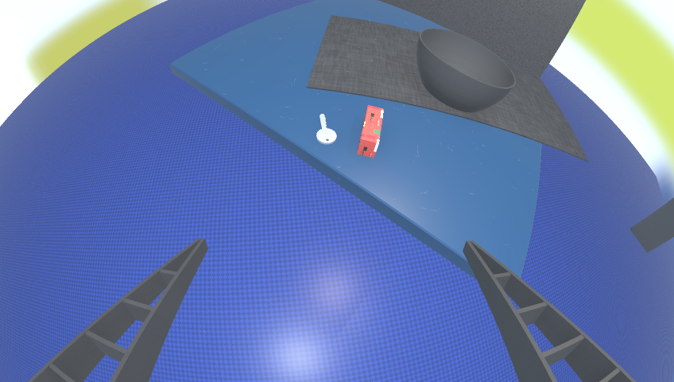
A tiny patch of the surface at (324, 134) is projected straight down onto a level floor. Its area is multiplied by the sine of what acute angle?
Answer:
89 degrees
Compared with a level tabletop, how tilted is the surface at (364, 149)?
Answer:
90 degrees
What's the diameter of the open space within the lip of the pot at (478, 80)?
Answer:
19 cm
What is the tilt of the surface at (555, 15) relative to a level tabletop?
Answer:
90 degrees
